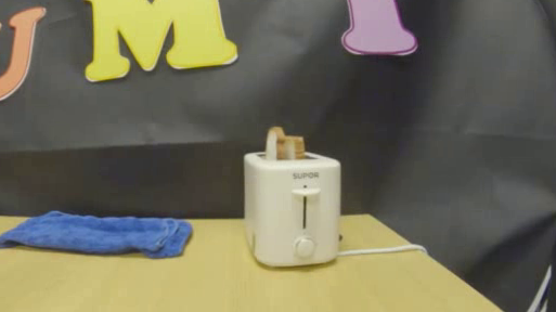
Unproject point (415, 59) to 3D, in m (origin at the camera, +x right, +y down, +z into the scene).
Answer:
(0.275, -0.210, 0.606)

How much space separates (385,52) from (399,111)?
124 millimetres

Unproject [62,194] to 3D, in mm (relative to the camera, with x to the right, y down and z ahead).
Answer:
(-489, 94, 672)

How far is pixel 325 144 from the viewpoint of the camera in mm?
660

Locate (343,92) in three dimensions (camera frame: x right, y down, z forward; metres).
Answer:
(0.127, -0.134, 0.636)

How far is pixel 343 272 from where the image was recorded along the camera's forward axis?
439 millimetres

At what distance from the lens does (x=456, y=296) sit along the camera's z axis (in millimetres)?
347

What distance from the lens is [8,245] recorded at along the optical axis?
1.504 feet

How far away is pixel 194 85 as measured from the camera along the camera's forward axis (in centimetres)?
66.5

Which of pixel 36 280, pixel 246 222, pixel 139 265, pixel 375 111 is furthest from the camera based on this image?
pixel 375 111

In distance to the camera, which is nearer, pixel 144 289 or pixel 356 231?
pixel 144 289

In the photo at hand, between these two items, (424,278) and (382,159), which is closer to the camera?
(424,278)

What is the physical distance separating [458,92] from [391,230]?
0.336 m

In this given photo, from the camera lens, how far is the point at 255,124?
658 millimetres

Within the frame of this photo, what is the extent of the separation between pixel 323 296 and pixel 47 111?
0.738 meters

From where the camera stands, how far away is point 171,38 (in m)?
0.667

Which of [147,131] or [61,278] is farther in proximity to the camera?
[147,131]

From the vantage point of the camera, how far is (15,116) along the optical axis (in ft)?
2.213

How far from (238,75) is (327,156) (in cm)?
24.4

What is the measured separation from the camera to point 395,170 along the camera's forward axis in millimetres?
656

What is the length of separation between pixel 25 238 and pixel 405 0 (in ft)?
2.878

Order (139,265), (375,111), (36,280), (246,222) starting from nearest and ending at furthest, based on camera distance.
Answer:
1. (36,280)
2. (139,265)
3. (246,222)
4. (375,111)

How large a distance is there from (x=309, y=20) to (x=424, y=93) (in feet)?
0.866
